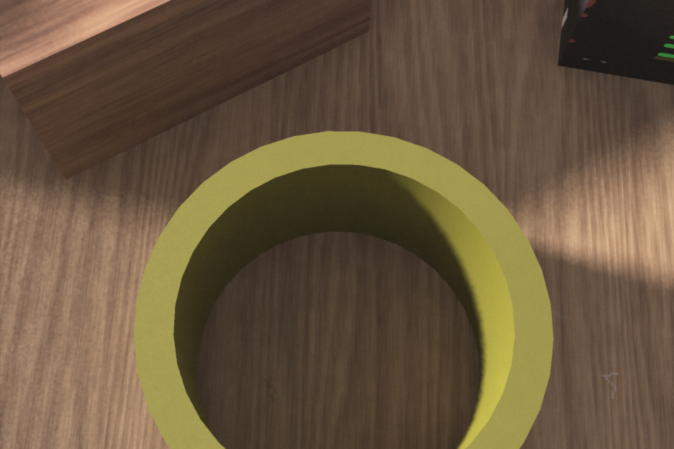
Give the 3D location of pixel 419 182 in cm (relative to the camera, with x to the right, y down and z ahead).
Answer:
(1.9, -1.0, 22.7)

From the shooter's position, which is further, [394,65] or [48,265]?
[394,65]

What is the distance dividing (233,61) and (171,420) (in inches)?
4.20

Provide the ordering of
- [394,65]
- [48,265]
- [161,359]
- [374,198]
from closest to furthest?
[161,359] → [374,198] → [48,265] → [394,65]

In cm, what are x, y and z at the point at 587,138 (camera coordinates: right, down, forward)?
(7.4, -2.5, 28.5)

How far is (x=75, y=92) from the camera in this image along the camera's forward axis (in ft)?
0.789

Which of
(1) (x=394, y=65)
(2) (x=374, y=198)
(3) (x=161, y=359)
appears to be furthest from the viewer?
(1) (x=394, y=65)

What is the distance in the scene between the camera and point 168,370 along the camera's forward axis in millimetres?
211

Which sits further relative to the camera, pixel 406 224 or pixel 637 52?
pixel 637 52

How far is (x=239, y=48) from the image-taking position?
264mm

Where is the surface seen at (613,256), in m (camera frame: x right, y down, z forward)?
(0.078, 0.009, 0.273)

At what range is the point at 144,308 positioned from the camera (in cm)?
21.5

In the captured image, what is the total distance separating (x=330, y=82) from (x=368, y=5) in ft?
0.083

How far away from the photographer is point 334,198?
0.818 ft

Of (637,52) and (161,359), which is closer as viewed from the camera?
(161,359)

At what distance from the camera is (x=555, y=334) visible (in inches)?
10.44

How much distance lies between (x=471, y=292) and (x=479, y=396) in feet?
0.089

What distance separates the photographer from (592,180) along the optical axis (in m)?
0.281

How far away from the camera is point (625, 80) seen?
0.292m

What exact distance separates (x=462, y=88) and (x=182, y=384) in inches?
5.17

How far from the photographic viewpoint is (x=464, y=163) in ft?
0.924

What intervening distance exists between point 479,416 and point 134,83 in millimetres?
122

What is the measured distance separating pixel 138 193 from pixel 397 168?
85 millimetres
